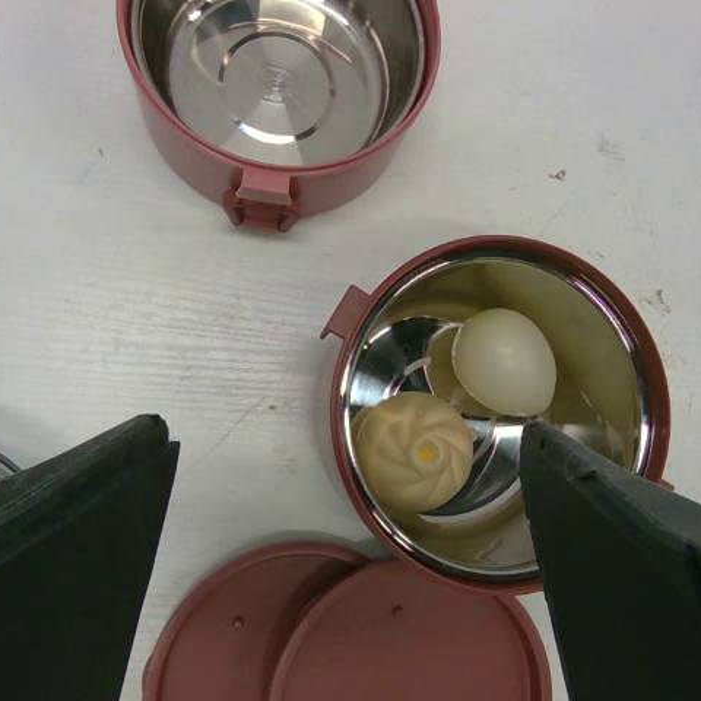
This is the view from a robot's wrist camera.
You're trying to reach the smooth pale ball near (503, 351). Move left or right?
Right, that's it.
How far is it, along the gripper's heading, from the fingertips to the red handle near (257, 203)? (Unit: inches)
6.4 in.
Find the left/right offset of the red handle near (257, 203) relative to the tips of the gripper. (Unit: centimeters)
Best guess: 4.7 cm left.
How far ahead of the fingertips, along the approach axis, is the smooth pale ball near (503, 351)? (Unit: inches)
4.6 in ahead.
